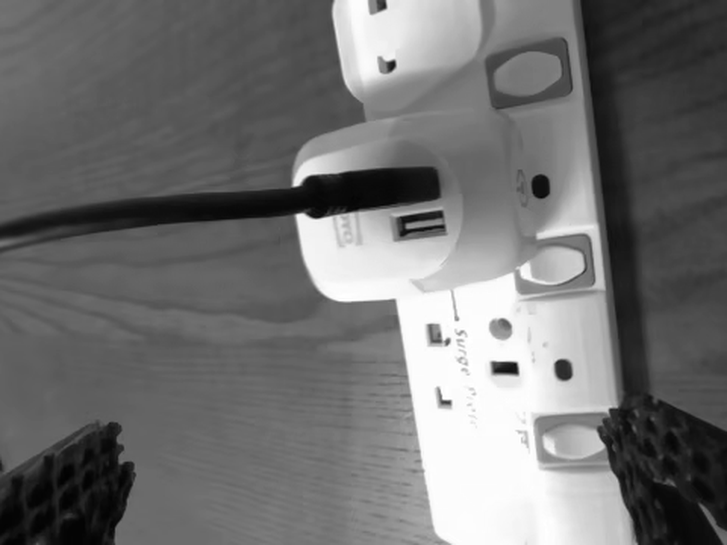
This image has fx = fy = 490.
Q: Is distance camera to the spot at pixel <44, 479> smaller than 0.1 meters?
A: Yes
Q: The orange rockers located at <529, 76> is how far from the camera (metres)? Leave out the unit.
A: 0.137
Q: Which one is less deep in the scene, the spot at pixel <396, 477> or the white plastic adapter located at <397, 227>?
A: white plastic adapter located at <397, 227>
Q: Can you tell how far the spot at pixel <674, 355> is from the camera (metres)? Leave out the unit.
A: 0.154
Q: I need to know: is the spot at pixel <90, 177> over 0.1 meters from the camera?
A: Yes
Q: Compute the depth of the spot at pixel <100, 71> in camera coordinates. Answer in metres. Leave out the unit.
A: 0.277
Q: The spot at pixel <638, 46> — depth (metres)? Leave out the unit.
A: 0.142
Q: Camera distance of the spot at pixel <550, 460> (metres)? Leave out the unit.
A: 0.155
